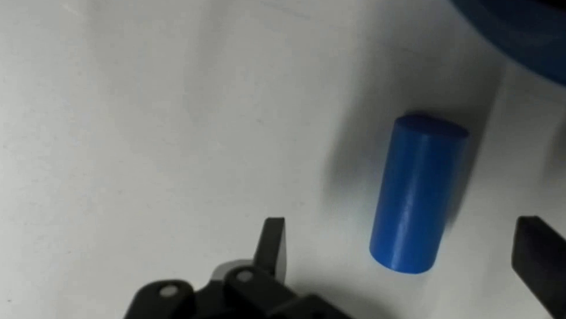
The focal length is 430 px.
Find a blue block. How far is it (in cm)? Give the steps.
Location: (418, 193)
Opposite edges: (404, 273), (436, 117)
Span in the image = sqrt((436 - 404)^2 + (273 - 117)^2) = 159 px
Real span ≈ 6.4 cm
Depth = focal length * real span / span in the image = 430 * 6.4 / 159 = 17.3 cm
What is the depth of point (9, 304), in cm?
19.1
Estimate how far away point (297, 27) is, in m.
0.15
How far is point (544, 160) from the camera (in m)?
0.19
